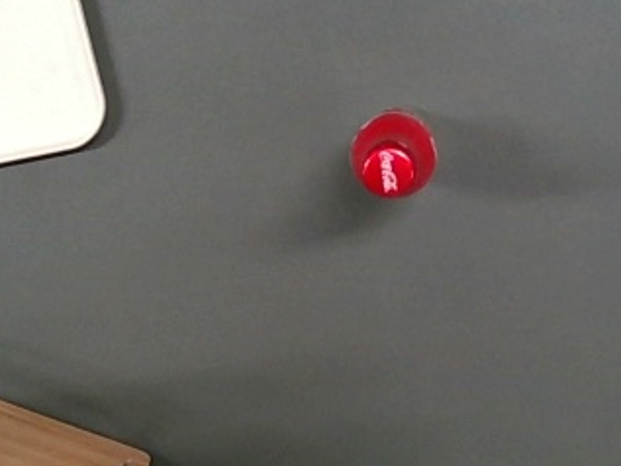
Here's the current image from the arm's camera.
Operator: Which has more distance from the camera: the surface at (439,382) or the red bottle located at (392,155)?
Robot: Farther: the surface at (439,382)
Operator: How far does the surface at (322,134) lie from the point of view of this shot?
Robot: 0.577 m or so.
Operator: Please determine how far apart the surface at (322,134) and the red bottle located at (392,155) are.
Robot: Around 0.175 m.
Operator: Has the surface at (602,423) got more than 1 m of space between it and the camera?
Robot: No
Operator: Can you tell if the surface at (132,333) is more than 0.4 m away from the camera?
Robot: Yes
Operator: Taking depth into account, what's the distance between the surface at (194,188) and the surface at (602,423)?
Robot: ~0.375 m
